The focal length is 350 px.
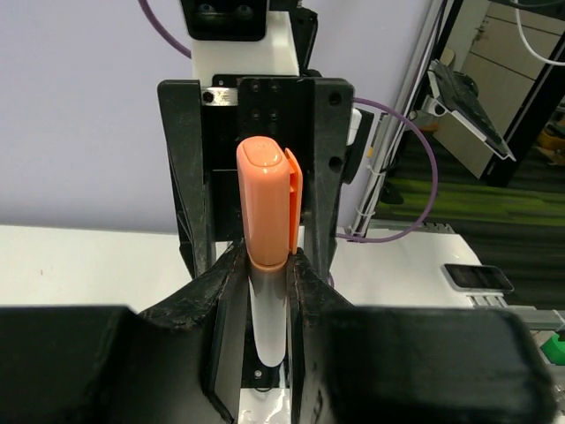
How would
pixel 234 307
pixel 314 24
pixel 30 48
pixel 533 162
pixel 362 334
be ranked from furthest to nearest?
pixel 533 162, pixel 30 48, pixel 314 24, pixel 234 307, pixel 362 334

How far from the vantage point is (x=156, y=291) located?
630mm

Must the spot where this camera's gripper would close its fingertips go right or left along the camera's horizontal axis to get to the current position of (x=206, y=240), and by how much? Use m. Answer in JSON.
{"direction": "left", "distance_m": 0.031}

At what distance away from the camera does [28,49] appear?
559mm

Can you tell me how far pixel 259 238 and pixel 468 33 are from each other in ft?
12.953

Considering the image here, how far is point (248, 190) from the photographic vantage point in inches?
4.28

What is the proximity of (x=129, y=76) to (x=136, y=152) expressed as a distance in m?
0.147

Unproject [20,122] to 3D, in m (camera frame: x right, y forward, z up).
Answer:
(-0.479, 0.627, 0.170)

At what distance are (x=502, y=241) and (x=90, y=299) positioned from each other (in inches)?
106.45

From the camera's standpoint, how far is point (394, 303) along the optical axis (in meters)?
0.691

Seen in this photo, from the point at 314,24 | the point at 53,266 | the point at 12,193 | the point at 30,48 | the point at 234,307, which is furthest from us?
the point at 12,193

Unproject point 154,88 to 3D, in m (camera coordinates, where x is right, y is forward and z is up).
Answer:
(-0.228, 0.615, 0.226)

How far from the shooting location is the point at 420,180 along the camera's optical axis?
3.062 m

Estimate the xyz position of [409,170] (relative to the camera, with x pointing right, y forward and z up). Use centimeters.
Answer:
(116.1, 317.1, 40.7)

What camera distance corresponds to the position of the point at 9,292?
58.1 cm

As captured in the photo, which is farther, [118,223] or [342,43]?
[118,223]

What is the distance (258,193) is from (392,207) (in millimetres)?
2668

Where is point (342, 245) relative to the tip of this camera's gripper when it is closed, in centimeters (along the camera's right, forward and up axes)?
(14.5, 65.9, -5.3)

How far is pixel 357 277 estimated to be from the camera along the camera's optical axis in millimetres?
732

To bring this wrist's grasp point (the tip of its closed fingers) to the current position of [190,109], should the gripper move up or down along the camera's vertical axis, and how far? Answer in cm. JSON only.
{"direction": "up", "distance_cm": 6.8}

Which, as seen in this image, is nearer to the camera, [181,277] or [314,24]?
[314,24]

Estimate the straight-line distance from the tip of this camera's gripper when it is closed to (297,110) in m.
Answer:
0.081

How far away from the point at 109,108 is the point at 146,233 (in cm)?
26.3

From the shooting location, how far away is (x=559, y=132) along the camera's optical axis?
3.793 m

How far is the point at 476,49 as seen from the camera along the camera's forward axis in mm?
3266

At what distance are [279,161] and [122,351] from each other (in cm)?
8.1

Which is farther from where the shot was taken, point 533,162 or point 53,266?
point 533,162
